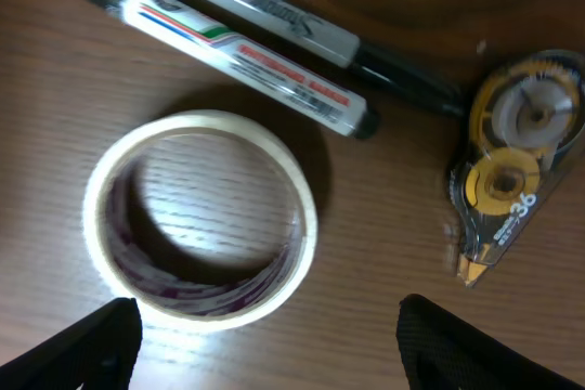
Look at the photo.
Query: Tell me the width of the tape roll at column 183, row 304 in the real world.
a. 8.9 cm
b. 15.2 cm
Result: a
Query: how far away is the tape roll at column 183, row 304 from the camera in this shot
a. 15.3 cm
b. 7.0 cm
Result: a
